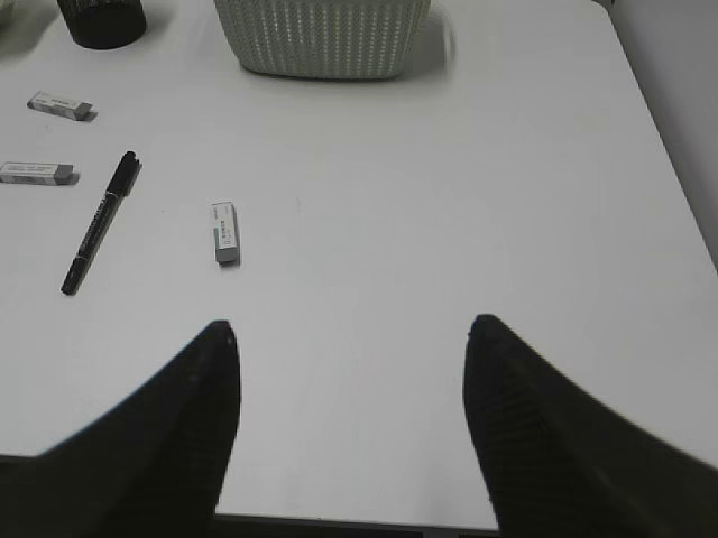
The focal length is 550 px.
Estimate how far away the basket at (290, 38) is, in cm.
50.5
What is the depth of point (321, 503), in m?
0.310
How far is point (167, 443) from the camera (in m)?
0.078
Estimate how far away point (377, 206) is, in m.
0.444
